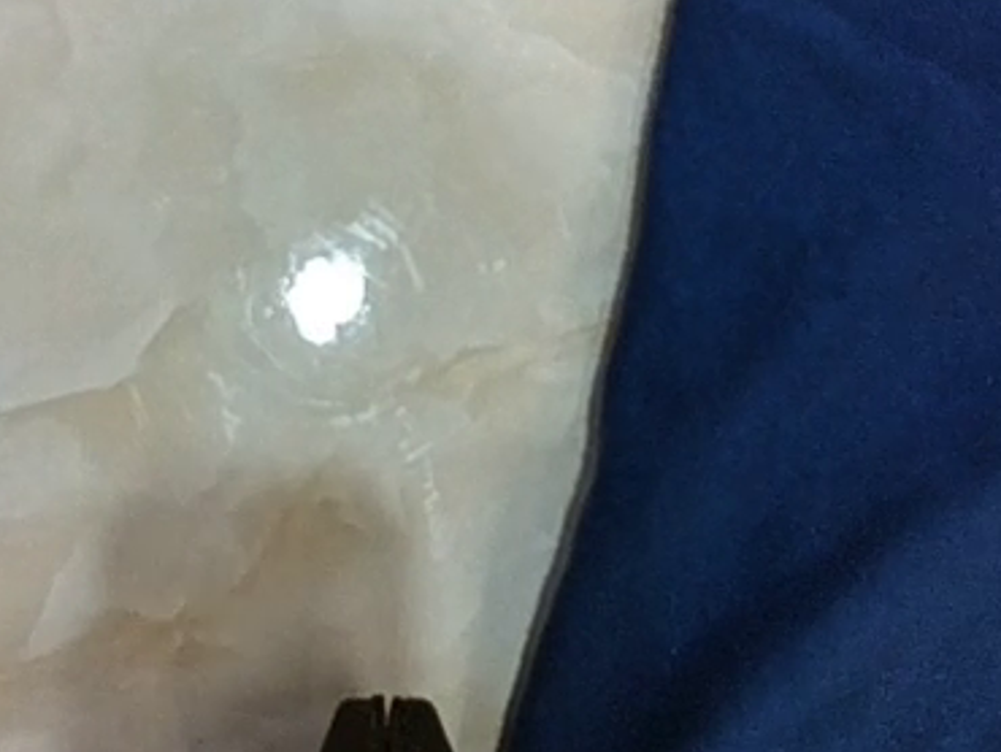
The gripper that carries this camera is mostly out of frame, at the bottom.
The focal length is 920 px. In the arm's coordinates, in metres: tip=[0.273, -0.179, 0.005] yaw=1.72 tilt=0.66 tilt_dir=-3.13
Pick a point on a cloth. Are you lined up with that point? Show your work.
Cloth: at (896, 650)
Where the gripper would land if lowered vertically: (382, 734)
Offset right in the image ≈ 0.067 m
Offset up in the image ≈ 0.004 m
Image right, in the arm's axes = (cos(yaw), sin(yaw)) = (cos(1.72), sin(1.72)) = (-0.149, 0.989)
Image up, in the arm's axes = (-sin(yaw), cos(yaw)) = (-0.989, -0.149)
Move = offset right · image right + offset up · image up = 0.067 · (-0.149, 0.989) + 0.004 · (-0.989, -0.149) = (-0.014, 0.066) m
Target = tip + move = (0.273, -0.179) + (-0.014, 0.066) = (0.259, -0.113) m
Length of the move = √((-0.014)² + 0.066²) = 0.067 m
Lined up (within 0.02 m)? 0.067 ≥ 0.02, so no
